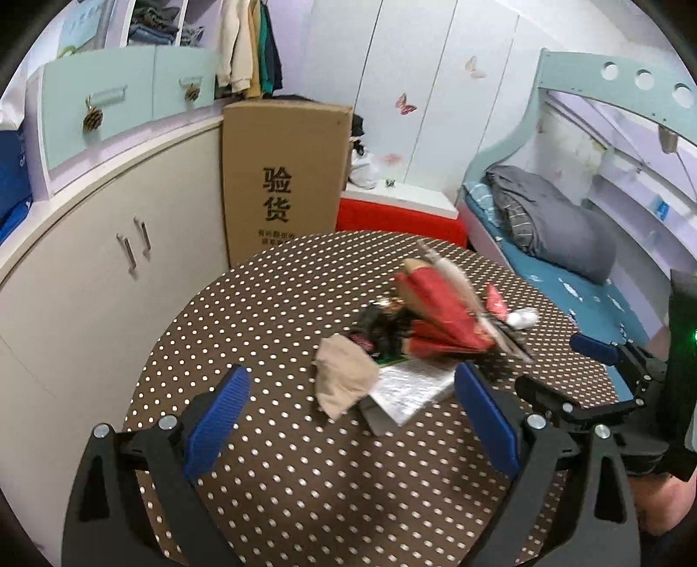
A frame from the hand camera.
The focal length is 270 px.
Need the camera-distance difference: pixel (262,341) minus pixel (305,453). Use millimetres. Return JSON.
Answer: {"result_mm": 62}
Who's farther from the camera here, pixel (404,299) or pixel (351,212)? Return JSON.
Answer: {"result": "pixel (351,212)"}
What's the camera's distance to pixel (574,247)? Use millimetres. Return JSON.
Answer: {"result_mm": 1020}
In this picture, how far from the camera is pixel (299,484)? Use millimetres. Return JSON.
Answer: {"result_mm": 140}
Give me the depth of pixel (360,192). Use millimetres. Return JSON.
Answer: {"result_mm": 1310}
Estimate the real-world distance between pixel (574,247) and pixel (360,192). Use millimetres. Return JSON.
Answer: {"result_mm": 1186}
Could you work out the distance between pixel (299,484) and pixel (351,212)? Use millimetres. Return JSON.
Answer: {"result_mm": 1292}
